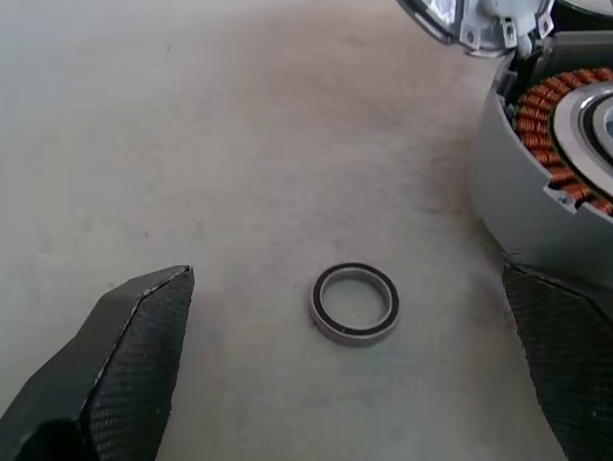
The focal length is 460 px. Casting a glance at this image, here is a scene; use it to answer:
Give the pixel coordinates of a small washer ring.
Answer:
(355, 303)

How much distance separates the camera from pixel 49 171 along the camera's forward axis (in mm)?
133

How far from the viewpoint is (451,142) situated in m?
0.149

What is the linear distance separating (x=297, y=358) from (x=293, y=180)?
5.6cm

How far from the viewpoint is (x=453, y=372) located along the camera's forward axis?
3.83 inches

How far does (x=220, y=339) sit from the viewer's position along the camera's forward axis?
100 millimetres

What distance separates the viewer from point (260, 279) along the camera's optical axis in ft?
0.365

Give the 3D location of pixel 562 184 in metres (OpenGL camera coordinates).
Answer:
(0.057, 0.010, -0.103)

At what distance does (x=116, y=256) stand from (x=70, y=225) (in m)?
0.018

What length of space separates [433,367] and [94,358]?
0.222ft

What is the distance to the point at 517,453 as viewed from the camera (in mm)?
86

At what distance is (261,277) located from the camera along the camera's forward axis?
4.40 inches

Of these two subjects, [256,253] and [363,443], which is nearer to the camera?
[363,443]

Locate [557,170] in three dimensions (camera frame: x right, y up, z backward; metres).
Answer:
(0.057, 0.014, -0.105)

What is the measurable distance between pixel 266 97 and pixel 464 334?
103 mm

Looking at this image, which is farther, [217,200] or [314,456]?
[217,200]

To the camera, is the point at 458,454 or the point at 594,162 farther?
the point at 594,162

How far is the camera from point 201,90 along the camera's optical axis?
6.39 inches
